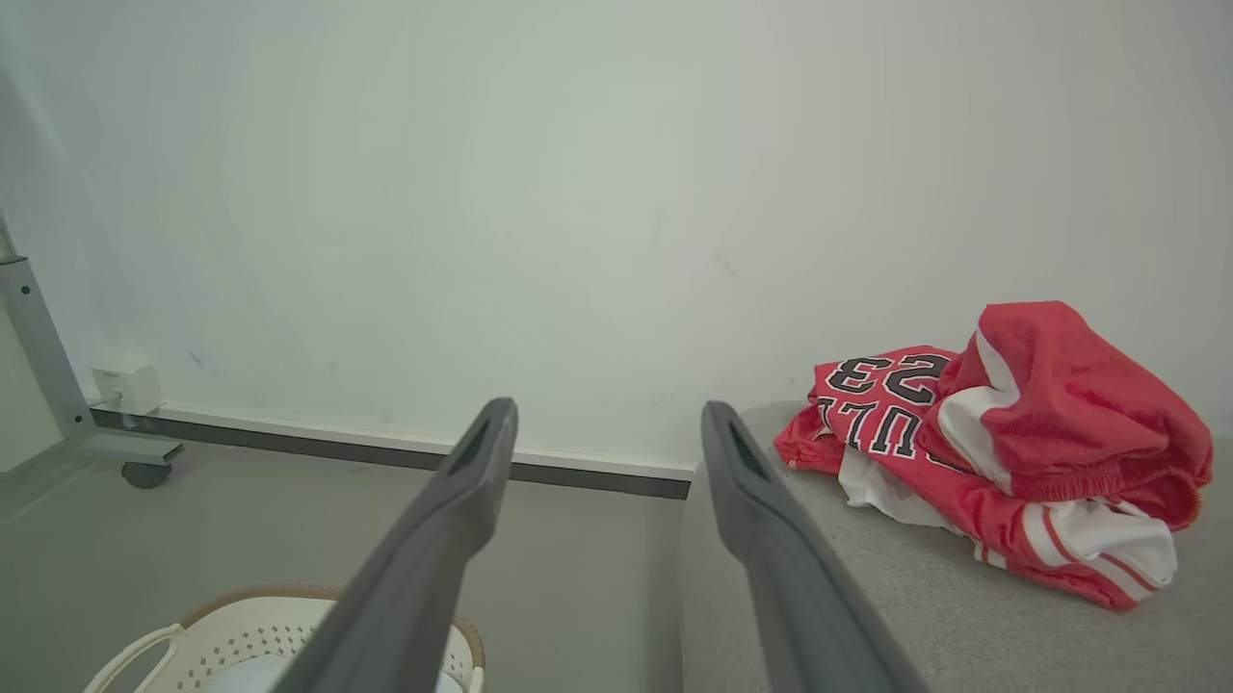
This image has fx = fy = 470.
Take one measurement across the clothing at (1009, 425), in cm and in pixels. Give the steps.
Physical span ≈ 15.3 cm
Edges: (963, 533), (1063, 304)
Span in the image = √((1063 - 963)² + (533 - 304)²) = 250 px
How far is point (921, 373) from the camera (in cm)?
37.7
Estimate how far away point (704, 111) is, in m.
0.592
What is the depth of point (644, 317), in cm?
71.4
